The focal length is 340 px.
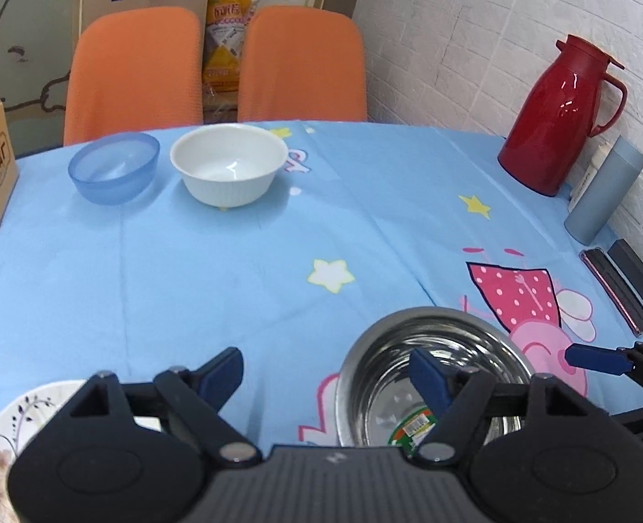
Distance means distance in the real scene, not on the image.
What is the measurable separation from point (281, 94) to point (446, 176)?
0.583m

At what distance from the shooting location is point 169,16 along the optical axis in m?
0.600

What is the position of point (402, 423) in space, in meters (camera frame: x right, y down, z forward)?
(0.052, 0.106, 0.200)

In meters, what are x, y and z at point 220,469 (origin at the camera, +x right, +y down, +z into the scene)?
(-0.021, 0.041, 0.055)

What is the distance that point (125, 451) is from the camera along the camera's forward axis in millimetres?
52

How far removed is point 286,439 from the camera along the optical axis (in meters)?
0.185

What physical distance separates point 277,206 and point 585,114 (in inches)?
20.56

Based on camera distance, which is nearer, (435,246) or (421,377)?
(421,377)

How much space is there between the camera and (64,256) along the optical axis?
0.241 m

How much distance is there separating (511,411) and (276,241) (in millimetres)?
246

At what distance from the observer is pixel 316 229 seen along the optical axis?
32.3 cm

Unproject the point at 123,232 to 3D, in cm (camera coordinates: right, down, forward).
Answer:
(-18.4, -2.7, 27.5)

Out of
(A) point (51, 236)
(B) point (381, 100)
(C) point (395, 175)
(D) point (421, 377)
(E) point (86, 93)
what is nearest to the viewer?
(D) point (421, 377)

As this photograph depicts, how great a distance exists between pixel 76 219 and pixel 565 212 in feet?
2.332

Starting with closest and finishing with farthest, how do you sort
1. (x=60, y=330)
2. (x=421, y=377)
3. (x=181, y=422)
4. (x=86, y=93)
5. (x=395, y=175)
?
1. (x=181, y=422)
2. (x=421, y=377)
3. (x=60, y=330)
4. (x=395, y=175)
5. (x=86, y=93)

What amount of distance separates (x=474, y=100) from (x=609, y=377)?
0.710 metres

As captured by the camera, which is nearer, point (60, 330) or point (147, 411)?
point (147, 411)

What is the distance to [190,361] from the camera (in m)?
0.209

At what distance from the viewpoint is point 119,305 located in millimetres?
224

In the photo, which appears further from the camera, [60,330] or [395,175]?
[395,175]

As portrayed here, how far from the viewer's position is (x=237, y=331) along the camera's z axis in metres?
0.233

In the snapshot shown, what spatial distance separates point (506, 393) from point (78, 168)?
1.293 ft

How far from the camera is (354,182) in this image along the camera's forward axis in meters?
0.391
